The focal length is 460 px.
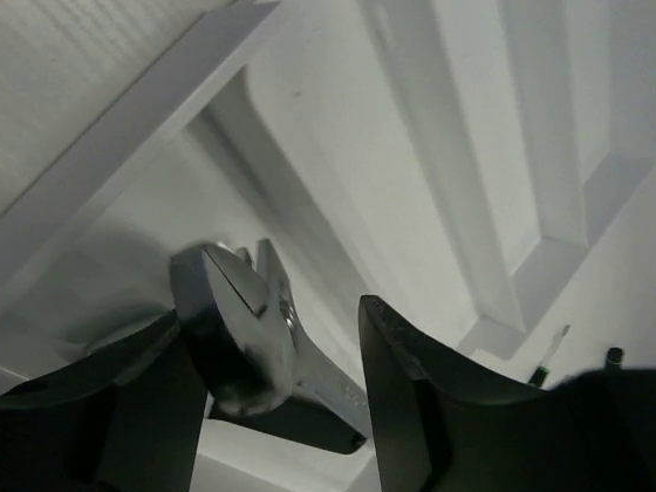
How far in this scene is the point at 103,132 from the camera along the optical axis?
0.122 meters

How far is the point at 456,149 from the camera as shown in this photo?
0.773 ft

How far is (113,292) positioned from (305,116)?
0.312 feet

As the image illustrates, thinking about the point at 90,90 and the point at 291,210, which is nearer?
the point at 90,90

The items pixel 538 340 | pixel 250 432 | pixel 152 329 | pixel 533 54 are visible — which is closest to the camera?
pixel 152 329

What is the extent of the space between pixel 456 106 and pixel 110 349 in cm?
18.5

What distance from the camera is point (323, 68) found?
17.5 centimetres

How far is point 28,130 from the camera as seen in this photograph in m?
0.121

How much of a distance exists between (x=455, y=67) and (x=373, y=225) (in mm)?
85

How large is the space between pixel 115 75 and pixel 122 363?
8.9 cm

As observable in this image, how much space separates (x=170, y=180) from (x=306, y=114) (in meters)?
0.059

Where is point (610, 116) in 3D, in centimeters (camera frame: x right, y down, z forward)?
(21.3, -9.8, 35.3)

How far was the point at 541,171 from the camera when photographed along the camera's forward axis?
12.00 inches

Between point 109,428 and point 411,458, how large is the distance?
0.054m

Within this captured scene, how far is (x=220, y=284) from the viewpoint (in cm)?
9.9

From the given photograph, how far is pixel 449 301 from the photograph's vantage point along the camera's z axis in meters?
0.292

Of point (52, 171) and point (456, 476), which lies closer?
point (456, 476)

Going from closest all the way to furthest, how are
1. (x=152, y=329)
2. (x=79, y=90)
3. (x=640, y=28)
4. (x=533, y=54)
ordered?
(x=152, y=329) < (x=79, y=90) < (x=533, y=54) < (x=640, y=28)

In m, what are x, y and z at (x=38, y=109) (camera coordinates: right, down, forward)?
(-0.079, -0.037, 0.121)

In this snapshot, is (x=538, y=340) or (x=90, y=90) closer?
(x=90, y=90)

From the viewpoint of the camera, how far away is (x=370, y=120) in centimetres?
19.9

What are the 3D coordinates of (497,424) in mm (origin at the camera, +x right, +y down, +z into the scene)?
(18, 19, 49)

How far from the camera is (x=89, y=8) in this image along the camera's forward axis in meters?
0.121
